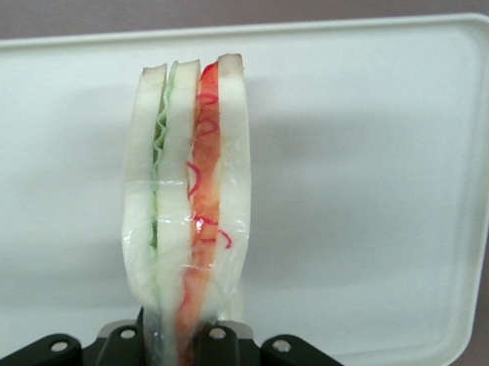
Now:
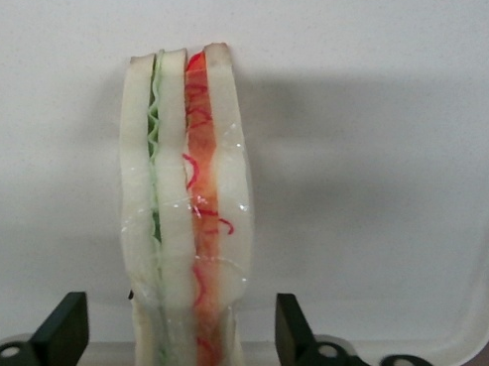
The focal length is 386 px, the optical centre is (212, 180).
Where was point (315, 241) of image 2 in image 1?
[324, 272]
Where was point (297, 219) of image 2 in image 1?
[308, 256]
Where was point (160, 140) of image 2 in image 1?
moved
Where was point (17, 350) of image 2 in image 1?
on the gripper
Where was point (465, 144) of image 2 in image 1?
[427, 188]
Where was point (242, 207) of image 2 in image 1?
moved
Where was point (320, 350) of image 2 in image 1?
on the gripper
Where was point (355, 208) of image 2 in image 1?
[352, 244]
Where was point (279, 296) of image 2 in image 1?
on the gripper
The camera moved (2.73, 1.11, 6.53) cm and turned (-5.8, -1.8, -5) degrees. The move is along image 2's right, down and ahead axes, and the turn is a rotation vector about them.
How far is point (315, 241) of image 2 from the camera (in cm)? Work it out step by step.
In image 1: (324, 272)
Lens distortion: small
Corrected for the turn = (324, 272) rotated by (5.8, 1.8, 5) degrees = (328, 242)
Disparity in x = 328 - 315 = 13 px
Pixels from centre = 328 - 212 = 116 px
Depth = (focal length × move right - pixels from centre × move ahead) / disparity = (386 × 2.73 - 116 × 6.53) / 13 = (1053.78 - 757.48) / 13 = 296.3 / 13 = 22.8 cm
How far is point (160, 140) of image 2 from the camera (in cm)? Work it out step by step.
In image 1: it moved, so can't triangulate
Depth by eye ≈ 15.9 cm
